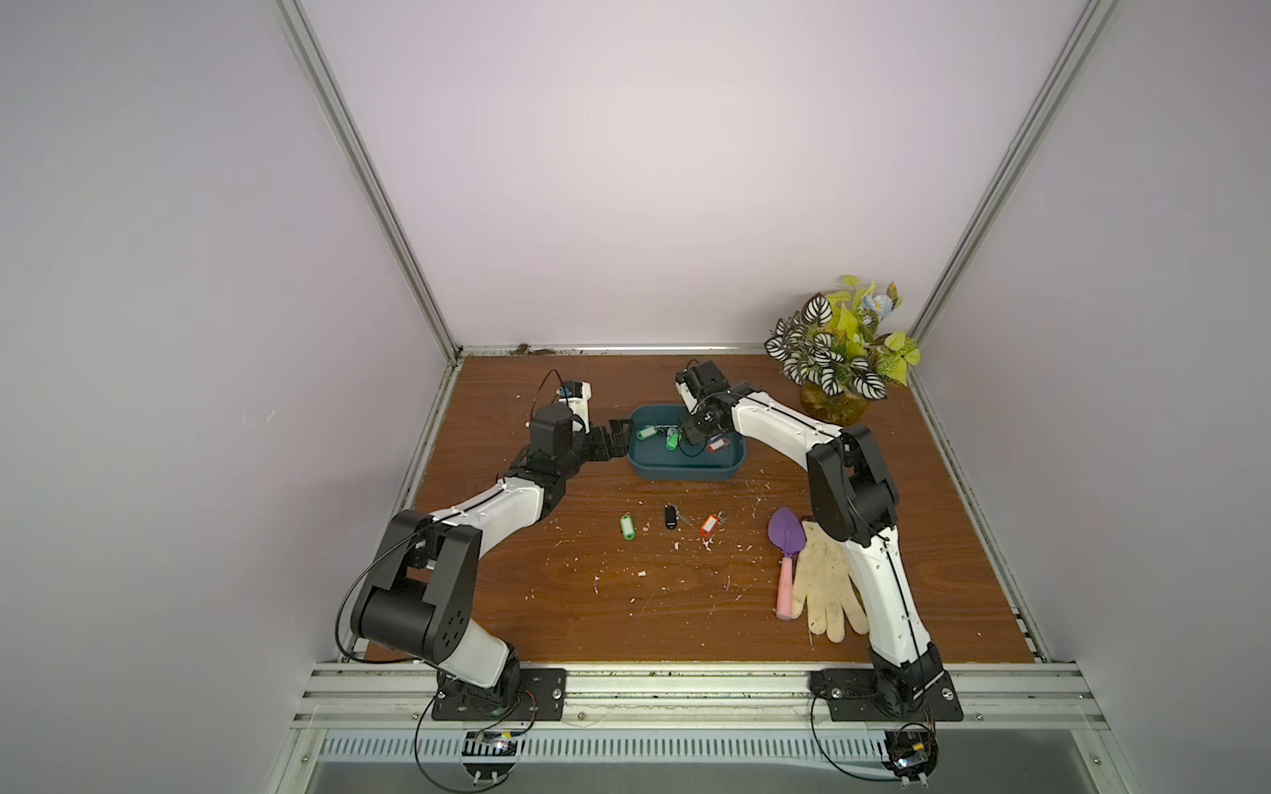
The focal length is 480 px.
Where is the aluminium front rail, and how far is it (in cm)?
(600, 697), 76.9 cm
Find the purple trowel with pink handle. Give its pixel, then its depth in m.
(788, 530), 0.906 m
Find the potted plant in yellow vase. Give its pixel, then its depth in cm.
(835, 348), 90.5 cm
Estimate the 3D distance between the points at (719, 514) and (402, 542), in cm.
61.4
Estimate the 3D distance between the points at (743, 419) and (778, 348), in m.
0.266
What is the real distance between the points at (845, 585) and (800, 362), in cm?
41.0
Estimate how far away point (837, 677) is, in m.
0.763
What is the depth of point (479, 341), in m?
1.290
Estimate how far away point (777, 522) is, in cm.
92.9
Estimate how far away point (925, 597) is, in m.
0.874
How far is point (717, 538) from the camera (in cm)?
91.9
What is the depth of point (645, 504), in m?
0.968
